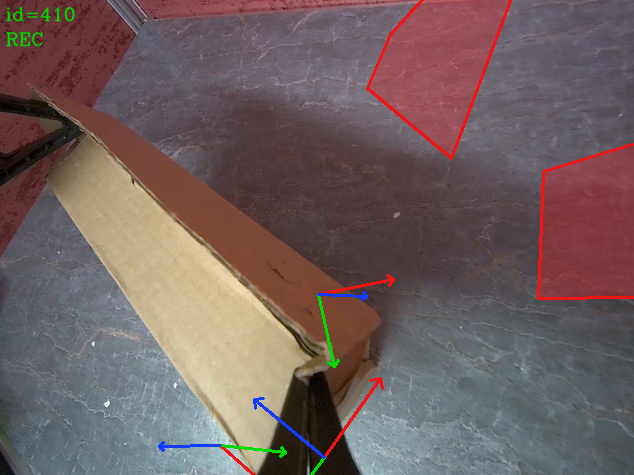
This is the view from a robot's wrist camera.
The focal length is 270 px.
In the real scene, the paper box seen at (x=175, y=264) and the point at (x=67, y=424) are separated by 36 centimetres, point to point.
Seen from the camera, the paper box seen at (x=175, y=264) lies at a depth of 15 centimetres.
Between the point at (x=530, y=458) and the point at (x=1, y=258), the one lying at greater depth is the point at (x=1, y=258).
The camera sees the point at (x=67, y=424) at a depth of 32 centimetres.
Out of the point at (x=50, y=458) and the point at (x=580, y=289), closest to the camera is the point at (x=580, y=289).
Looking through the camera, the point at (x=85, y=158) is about 20 centimetres away.
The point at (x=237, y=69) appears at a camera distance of 43 centimetres.
